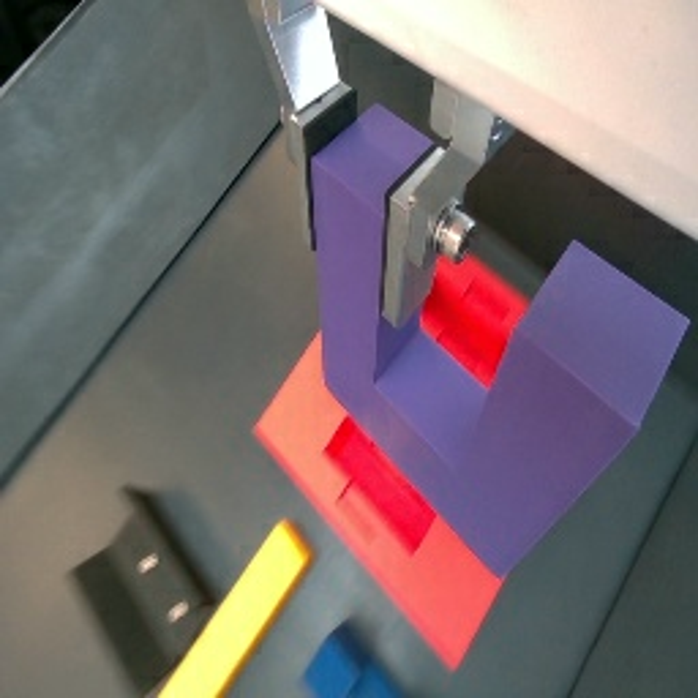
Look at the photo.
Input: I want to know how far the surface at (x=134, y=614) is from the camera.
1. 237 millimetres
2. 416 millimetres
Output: 2.
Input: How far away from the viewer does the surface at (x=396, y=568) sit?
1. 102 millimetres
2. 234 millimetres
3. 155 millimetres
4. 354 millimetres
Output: 4.
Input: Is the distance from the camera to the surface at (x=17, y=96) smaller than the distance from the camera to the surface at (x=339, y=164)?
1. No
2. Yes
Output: 1.
